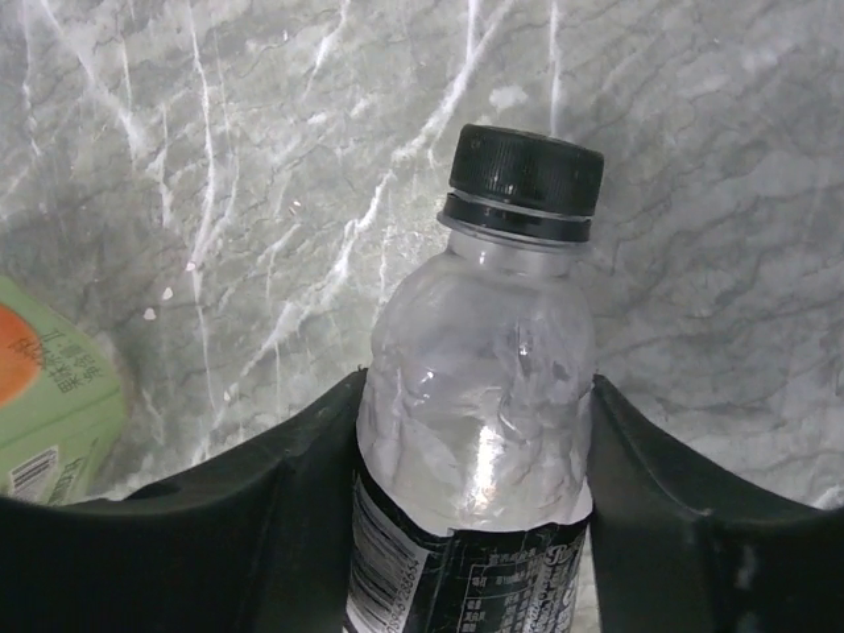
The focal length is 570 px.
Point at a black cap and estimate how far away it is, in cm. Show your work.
Location: (525, 177)
Opposite edges: (451, 171), (598, 198)
Apparent size = √((598 - 451)² + (198 - 171)²) = 149 px
Physical size ≈ 3.0 cm
Depth = focal length · physical size / apparent size = 570 · 3.0 / 149 = 11.5 cm
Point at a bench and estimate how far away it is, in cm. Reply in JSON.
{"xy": [828, 264], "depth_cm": 13.7}
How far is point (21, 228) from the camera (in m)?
0.182
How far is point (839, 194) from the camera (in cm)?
13.3
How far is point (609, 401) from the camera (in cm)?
11.8
